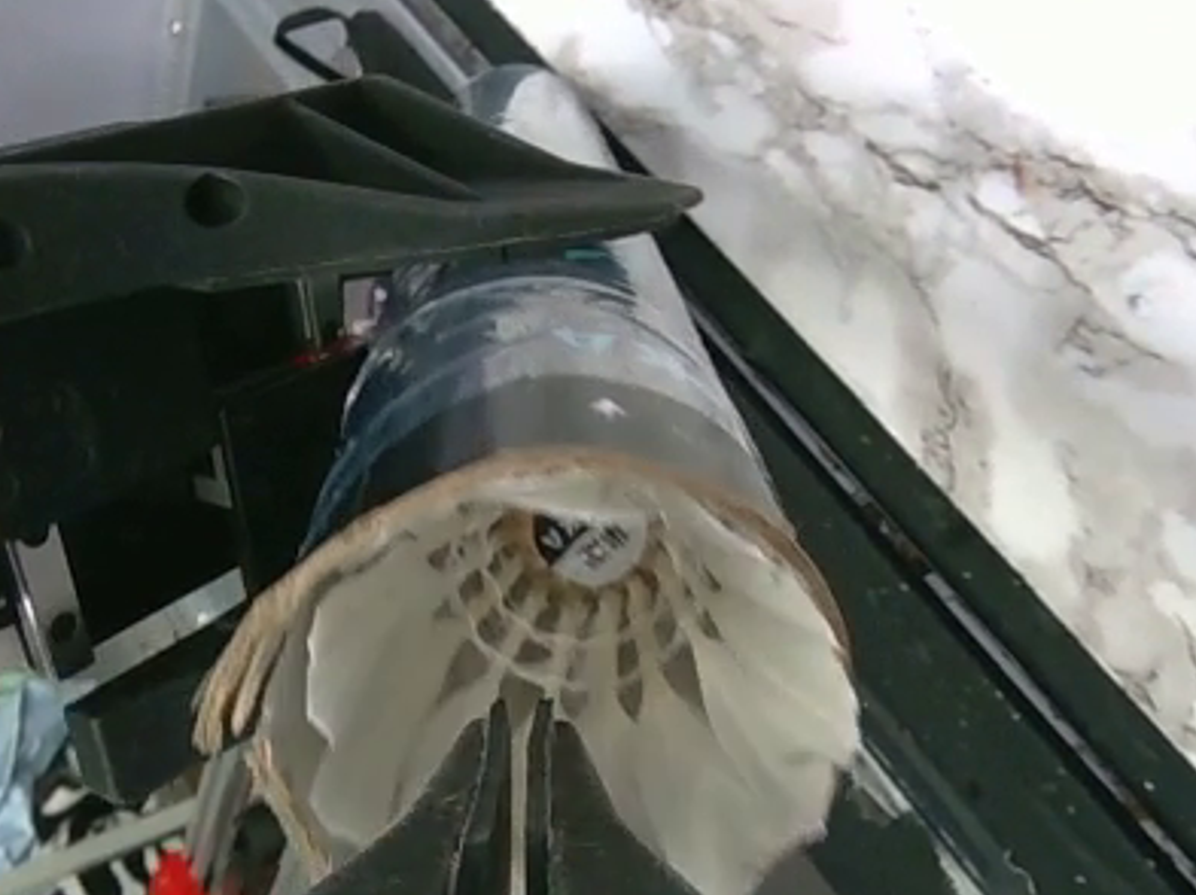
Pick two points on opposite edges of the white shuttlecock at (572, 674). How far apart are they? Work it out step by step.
Actual span ≈ 7.1 cm
Edges: (232, 642), (856, 702)
Span in pixels = sqrt((856 - 232)^2 + (702 - 642)^2) = 627 px
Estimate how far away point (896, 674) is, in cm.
42.6
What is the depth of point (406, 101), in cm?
23.3
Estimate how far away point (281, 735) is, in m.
0.138
